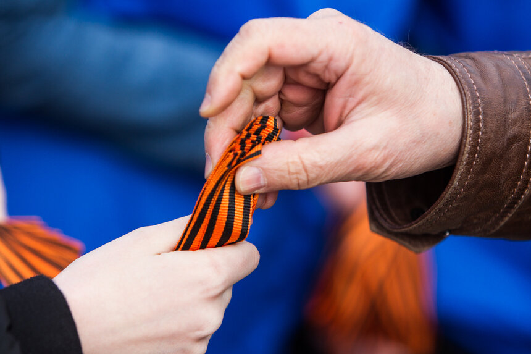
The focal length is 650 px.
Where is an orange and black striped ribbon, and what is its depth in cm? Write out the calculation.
Location: (223, 196)
Opposite edges: (199, 249), (265, 115)
Apparent size = √((265 − 199)² + (249 − 115)²) = 149 px
True size ≈ 8.0 cm
Distance = focal length × true size / apparent size = 650 × 8.0 / 149 = 34.9 cm
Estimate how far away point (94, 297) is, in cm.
31.8
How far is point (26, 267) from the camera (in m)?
0.44
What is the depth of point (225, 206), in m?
0.35
